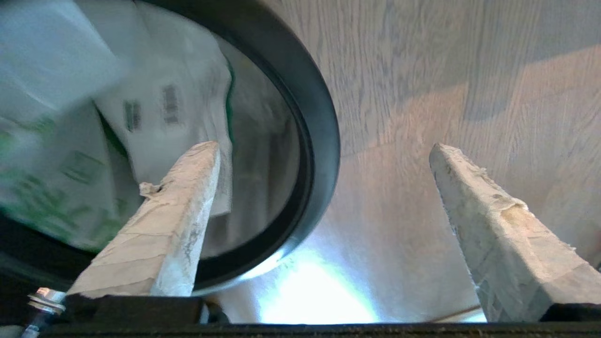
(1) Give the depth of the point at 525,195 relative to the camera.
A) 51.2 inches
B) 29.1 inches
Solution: B
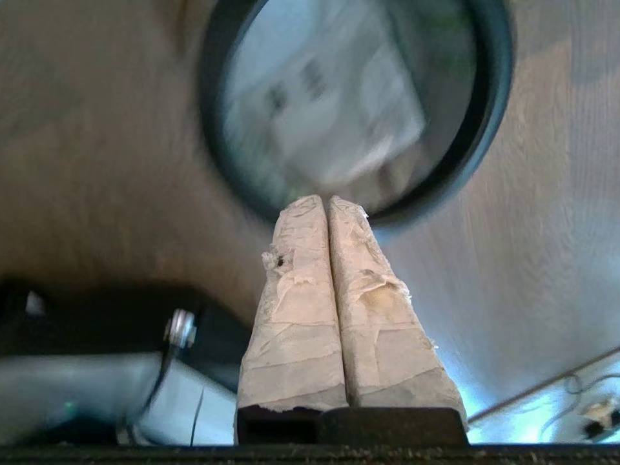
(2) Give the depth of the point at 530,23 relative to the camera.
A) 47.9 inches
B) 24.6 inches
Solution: B
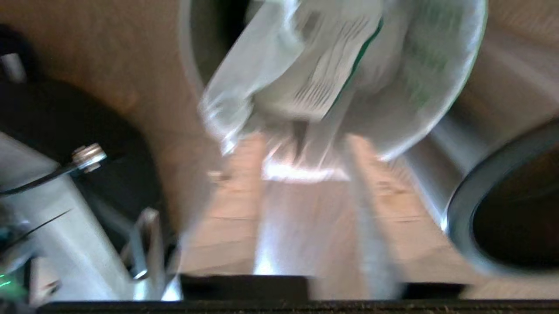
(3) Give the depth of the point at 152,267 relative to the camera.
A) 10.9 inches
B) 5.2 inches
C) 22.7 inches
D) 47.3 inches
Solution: C
